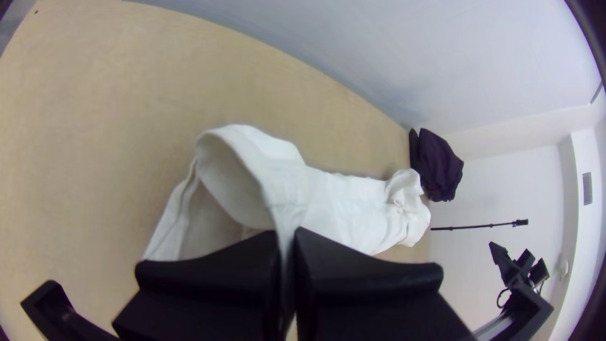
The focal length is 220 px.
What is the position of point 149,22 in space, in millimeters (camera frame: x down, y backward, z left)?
(-189, -179, 171)

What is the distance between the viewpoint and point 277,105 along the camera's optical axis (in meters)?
0.294

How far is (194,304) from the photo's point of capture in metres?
0.041

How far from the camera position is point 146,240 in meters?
0.167

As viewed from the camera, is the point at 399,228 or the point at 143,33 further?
the point at 399,228

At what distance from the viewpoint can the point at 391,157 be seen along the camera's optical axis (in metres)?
0.527

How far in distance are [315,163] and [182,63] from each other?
0.231 meters

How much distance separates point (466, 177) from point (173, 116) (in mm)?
2121

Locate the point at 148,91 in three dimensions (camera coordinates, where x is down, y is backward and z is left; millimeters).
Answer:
(-88, -183, 146)

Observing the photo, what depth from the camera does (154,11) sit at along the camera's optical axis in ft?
0.596

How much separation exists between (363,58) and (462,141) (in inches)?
40.94

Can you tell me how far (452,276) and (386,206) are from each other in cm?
157.2

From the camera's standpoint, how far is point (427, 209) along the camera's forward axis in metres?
0.433

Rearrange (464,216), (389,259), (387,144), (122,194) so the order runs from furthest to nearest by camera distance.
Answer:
(464,216) → (387,144) → (389,259) → (122,194)

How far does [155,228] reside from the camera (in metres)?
0.169

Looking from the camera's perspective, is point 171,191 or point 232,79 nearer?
point 171,191

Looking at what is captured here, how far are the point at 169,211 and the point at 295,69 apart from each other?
0.284 m

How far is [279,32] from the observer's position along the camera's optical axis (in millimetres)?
410

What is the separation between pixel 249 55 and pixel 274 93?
0.222 feet

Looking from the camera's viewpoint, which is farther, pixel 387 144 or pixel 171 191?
pixel 387 144

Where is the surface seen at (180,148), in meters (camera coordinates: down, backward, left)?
(-0.027, -0.204, 0.109)

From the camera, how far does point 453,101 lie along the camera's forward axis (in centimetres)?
62.6

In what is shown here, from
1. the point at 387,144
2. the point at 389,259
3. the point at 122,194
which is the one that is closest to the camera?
the point at 122,194
